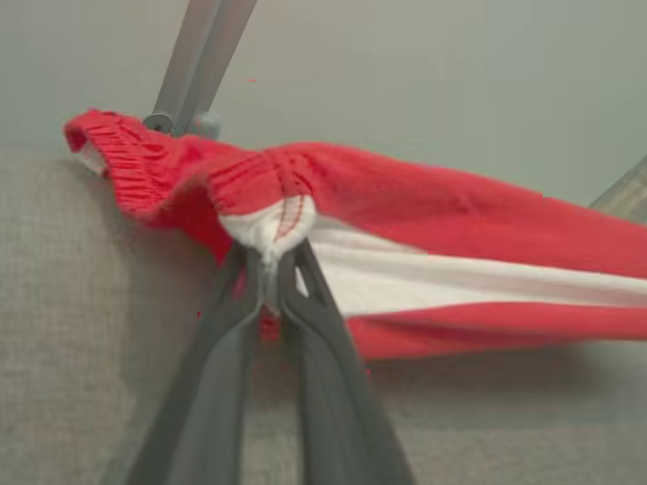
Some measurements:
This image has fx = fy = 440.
Prompt: Please report the distance between the lens and the surface at column 460, row 15. Answer in m. Digits only.
Response: 0.492

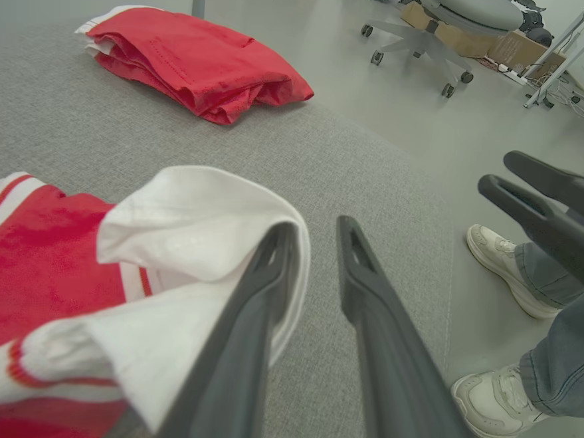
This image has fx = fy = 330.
Prompt: Please report the distance between the lens and the office chair seen at column 449, row 6. Answer in m. Digits only.
Response: 1.238

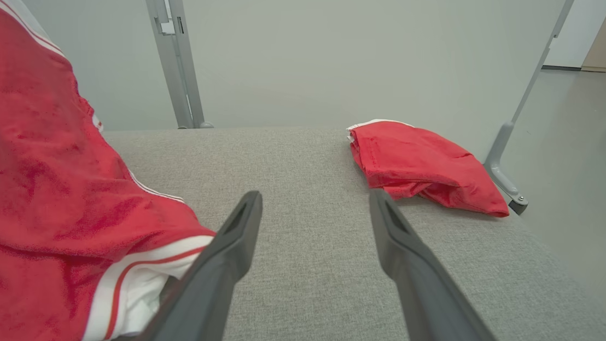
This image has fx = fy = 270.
Prompt: Please report the distance between the lens and the surface at column 595, row 208. Answer in m. Digits only.
Response: 1.163

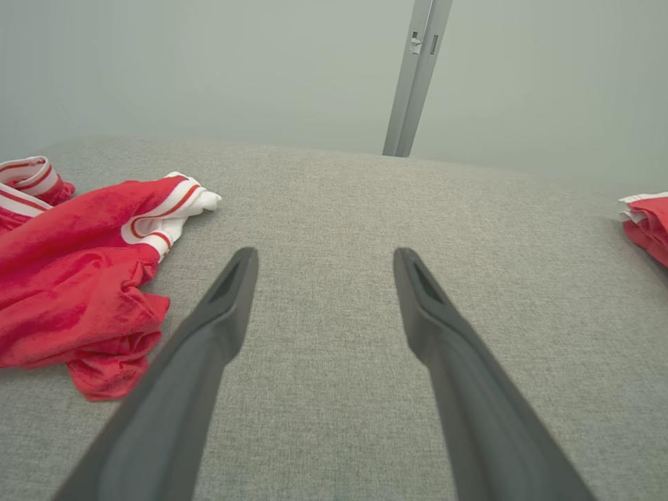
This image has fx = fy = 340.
Prompt: Please report the distance between the lens and the shirt seen at column 9, row 292. Answer in m. Digits only.
Response: 0.172

